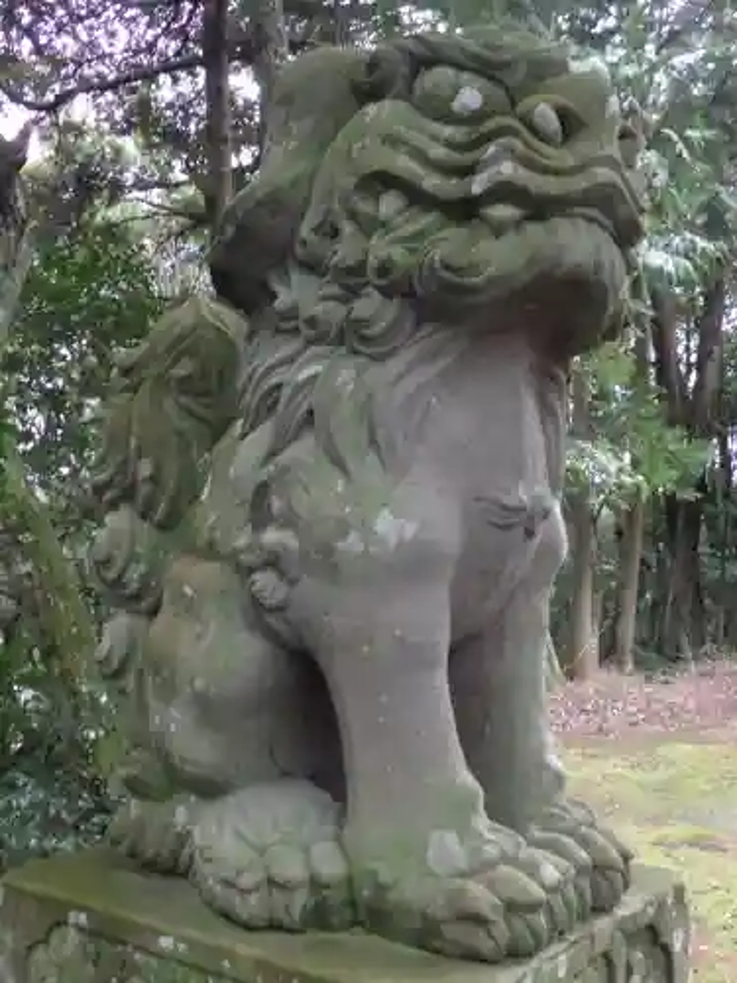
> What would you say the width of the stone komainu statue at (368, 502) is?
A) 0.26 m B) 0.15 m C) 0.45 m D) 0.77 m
C
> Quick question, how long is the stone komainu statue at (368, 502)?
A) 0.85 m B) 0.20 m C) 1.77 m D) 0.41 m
A
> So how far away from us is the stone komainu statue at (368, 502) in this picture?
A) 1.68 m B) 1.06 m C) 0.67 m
A
